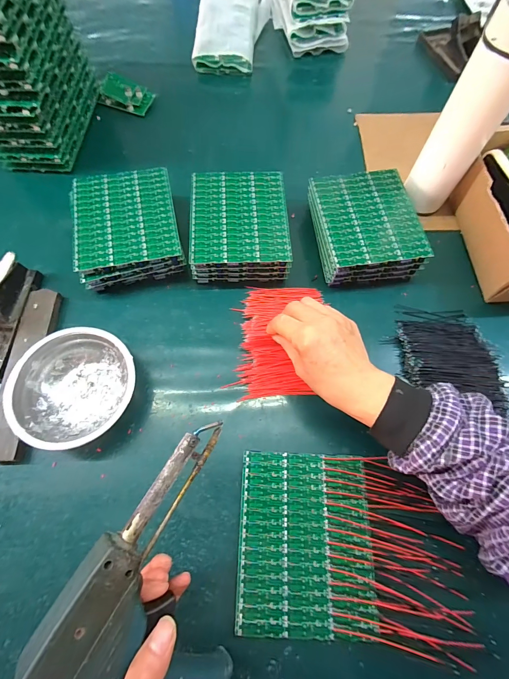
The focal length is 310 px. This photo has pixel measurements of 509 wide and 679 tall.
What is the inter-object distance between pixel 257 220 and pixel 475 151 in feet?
0.92

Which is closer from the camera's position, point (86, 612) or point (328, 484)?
point (86, 612)

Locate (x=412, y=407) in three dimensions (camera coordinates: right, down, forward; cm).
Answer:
(13.9, 5.9, 27.2)

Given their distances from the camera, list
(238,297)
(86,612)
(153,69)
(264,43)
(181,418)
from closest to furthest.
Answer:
(86,612) < (181,418) < (238,297) < (153,69) < (264,43)

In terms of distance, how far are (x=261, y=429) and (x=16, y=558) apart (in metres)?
0.26

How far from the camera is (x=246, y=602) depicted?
0.28 metres

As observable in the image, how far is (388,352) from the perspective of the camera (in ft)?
1.29

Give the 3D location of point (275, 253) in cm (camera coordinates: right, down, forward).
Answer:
(2.6, -10.7, 38.2)

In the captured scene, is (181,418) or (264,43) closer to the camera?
(181,418)

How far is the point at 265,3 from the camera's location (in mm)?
649

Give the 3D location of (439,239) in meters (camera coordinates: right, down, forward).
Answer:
(0.273, -0.148, 0.455)

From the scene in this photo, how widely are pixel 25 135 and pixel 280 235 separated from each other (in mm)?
393

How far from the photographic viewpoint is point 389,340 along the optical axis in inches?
15.48

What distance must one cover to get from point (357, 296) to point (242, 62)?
505 millimetres

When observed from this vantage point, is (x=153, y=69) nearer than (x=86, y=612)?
No

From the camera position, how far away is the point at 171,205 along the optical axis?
400 millimetres

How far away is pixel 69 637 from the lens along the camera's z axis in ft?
0.60

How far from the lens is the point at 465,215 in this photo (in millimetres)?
438

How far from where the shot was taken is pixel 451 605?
287mm

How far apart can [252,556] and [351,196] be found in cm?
43.4

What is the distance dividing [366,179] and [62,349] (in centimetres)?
44.7

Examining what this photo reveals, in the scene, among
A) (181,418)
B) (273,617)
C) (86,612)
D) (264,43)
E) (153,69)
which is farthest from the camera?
(264,43)

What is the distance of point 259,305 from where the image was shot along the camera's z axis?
15.71 inches
